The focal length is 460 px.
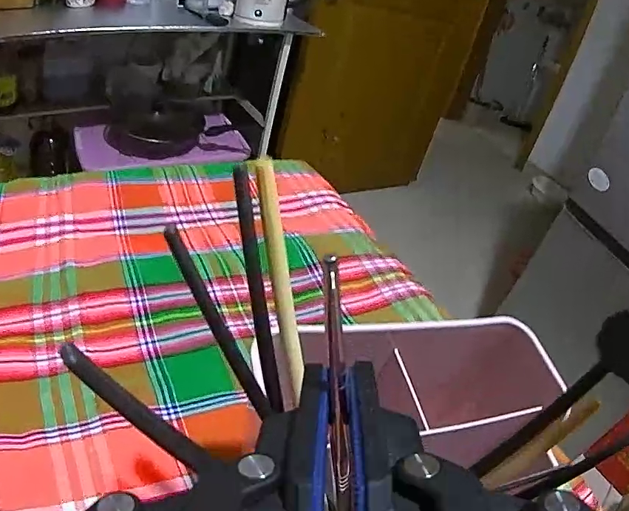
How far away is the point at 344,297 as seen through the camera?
16.16 inches

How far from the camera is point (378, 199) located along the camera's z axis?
1989mm

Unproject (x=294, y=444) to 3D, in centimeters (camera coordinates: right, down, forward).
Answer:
(-0.4, 3.8, 8.5)

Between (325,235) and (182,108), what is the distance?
1017 mm

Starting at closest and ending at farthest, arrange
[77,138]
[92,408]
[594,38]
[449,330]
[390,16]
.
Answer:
[449,330] < [92,408] < [77,138] < [390,16] < [594,38]

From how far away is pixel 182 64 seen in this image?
52.92 inches

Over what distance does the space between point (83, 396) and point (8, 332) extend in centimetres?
8.3

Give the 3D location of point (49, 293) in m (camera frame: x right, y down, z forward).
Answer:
(-0.214, 0.030, 0.323)

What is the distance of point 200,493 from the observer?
71 millimetres

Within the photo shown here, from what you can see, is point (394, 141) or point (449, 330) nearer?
point (449, 330)

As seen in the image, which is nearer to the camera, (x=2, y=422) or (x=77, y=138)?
(x=2, y=422)

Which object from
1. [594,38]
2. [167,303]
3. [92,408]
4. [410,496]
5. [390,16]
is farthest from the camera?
[594,38]

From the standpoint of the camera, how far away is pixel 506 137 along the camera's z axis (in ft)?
10.92

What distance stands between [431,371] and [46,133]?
150.3 cm

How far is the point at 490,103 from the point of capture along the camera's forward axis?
133.12 inches

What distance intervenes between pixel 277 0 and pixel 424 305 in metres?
1.03

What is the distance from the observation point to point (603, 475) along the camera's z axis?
1.08 meters

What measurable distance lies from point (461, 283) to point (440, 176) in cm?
87.4

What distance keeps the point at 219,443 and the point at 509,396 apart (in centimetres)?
18.5

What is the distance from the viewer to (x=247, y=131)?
1.48m

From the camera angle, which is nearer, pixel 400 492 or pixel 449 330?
pixel 400 492

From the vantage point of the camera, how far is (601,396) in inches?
38.40

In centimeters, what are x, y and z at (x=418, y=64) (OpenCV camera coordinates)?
(41.0, -76.5, 167.5)
